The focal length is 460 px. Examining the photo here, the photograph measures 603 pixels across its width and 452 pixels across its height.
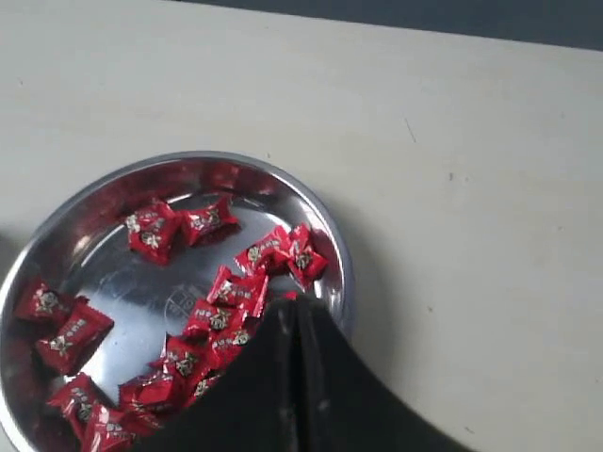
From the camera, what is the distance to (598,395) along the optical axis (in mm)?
281

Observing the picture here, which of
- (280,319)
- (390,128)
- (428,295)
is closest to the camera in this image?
(280,319)

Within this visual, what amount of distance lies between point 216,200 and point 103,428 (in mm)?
174

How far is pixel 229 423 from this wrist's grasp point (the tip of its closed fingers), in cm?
5.6

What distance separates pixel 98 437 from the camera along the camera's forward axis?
0.27 meters

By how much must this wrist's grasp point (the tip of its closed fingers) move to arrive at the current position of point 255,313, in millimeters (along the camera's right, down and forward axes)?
(-29, 40, 195)

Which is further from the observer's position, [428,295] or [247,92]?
[247,92]

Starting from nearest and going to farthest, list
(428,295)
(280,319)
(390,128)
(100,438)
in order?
(280,319) → (100,438) → (428,295) → (390,128)

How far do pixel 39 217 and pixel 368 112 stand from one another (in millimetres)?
293

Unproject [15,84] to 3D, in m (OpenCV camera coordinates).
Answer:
(-0.290, -0.125, 0.477)

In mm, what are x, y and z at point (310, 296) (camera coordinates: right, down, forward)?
(7, 62, 325)

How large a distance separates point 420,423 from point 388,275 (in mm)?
270

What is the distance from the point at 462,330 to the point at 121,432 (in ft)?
0.72

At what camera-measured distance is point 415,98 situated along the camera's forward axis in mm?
420

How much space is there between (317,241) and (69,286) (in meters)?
0.18

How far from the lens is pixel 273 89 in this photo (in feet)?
1.45

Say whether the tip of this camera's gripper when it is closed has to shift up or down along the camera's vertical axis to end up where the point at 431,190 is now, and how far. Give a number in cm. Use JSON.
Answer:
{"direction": "up", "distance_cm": 4.5}

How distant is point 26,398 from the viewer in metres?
0.28

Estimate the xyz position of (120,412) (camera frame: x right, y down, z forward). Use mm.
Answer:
(-108, 123, 281)

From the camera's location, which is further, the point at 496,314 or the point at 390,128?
the point at 390,128

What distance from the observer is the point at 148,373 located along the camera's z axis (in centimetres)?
30.4

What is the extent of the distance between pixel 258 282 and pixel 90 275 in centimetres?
12.9

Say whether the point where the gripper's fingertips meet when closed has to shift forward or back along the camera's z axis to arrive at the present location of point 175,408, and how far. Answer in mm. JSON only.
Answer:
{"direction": "forward", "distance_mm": 162}

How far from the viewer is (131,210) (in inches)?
14.52

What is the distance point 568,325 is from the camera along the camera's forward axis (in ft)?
1.00

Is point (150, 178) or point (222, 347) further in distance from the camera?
point (150, 178)

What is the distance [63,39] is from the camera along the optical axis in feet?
1.67
